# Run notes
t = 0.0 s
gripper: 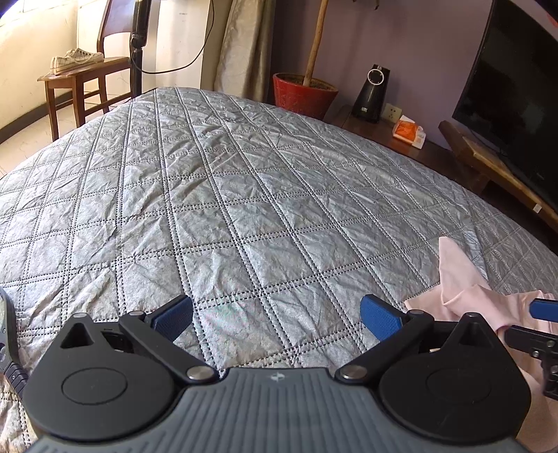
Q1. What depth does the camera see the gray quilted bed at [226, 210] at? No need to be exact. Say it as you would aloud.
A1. one hundred eighty-six millimetres

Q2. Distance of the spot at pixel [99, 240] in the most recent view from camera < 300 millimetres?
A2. yes

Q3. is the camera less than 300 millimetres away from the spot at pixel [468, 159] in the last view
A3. no

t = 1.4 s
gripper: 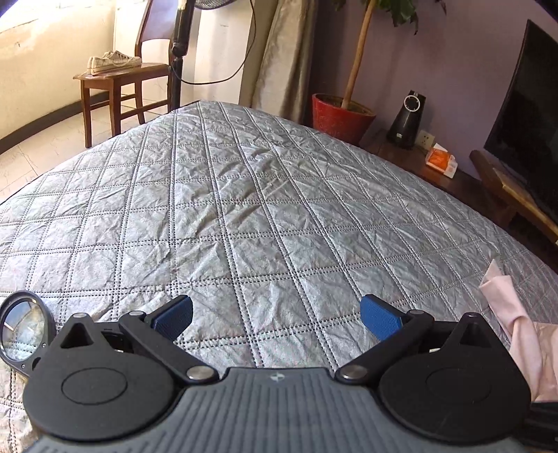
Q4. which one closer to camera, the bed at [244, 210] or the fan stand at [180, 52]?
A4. the bed

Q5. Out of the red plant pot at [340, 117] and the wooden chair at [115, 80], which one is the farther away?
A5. the red plant pot

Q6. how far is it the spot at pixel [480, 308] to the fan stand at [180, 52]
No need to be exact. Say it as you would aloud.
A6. seven hundred seventy-eight millimetres

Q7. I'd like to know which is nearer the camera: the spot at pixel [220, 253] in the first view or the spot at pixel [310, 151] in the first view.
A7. the spot at pixel [220, 253] in the first view

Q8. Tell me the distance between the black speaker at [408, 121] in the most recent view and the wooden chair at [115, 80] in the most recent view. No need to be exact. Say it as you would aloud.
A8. one thousand eighty-eight millimetres

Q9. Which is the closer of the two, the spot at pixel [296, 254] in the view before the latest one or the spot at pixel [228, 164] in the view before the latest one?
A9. the spot at pixel [296, 254] in the view before the latest one

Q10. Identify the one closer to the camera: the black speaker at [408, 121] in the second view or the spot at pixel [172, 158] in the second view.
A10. the spot at pixel [172, 158] in the second view

